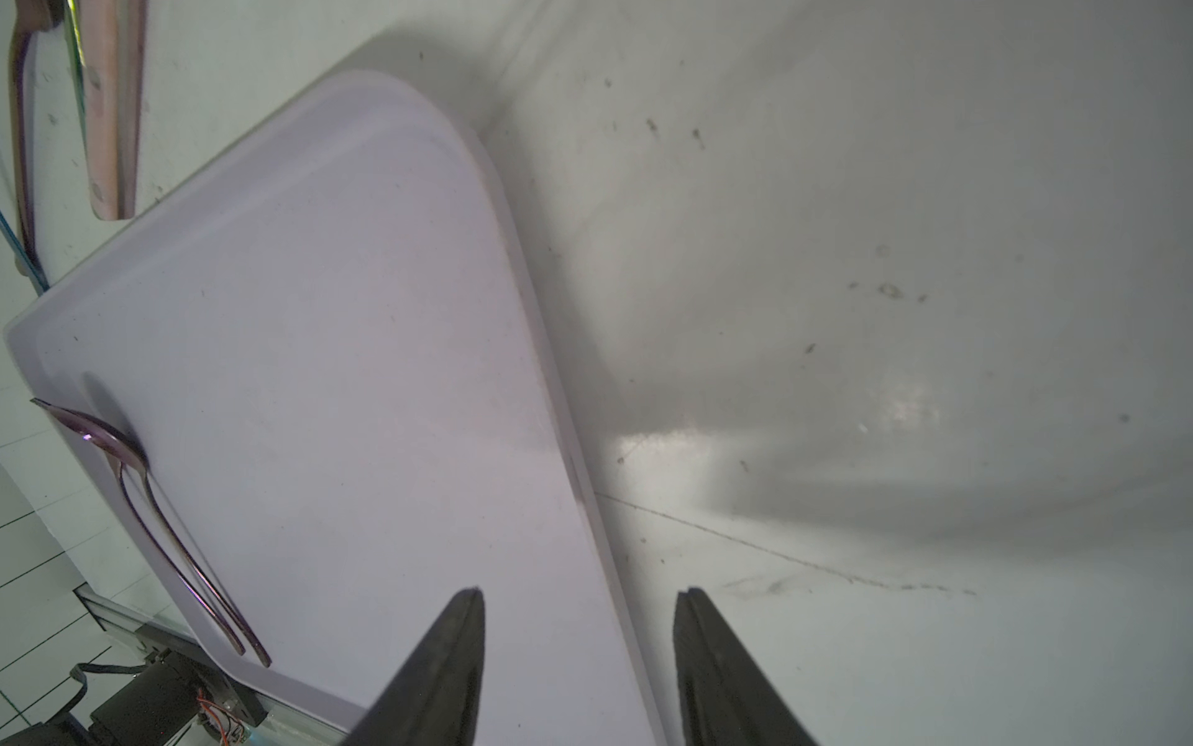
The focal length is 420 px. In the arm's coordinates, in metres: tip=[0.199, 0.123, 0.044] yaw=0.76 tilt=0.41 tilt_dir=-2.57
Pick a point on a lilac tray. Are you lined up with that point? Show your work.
Lilac tray: pixel (324, 292)
Where the gripper would land: (631, 519)
Offset right in the picture ≈ -0.103 m
Offset up in the picture ≈ 0.055 m
Picture right, in the arm's axes = (cos(yaw), sin(yaw)) = (cos(0.76), sin(0.76)) = (0.725, 0.689)
Picture up, in the arm's axes = (-sin(yaw), cos(yaw)) = (-0.689, 0.725)
Move = offset right × picture right + offset up × picture up = -0.103 × (0.725, 0.689) + 0.055 × (-0.689, 0.725) = (-0.113, -0.031) m
New position = tip + move = (0.199, 0.123) + (-0.113, -0.031) = (0.086, 0.092) m
Length of the move = √((-0.113)² + (-0.031)²) = 0.117 m
Lined up (within 0.02 m)? 0.117 ≥ 0.02, so no
